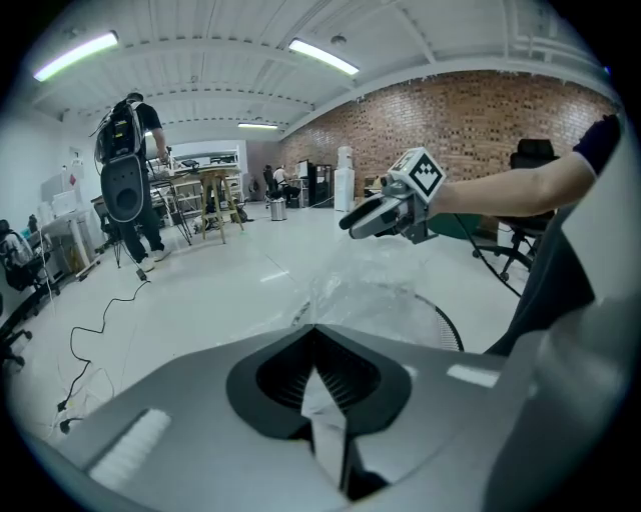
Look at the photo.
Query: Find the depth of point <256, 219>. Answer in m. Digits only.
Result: 2.46
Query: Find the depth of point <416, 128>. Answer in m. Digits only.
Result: 1.70
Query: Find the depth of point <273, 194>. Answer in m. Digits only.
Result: 3.43
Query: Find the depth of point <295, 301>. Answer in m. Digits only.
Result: 0.62
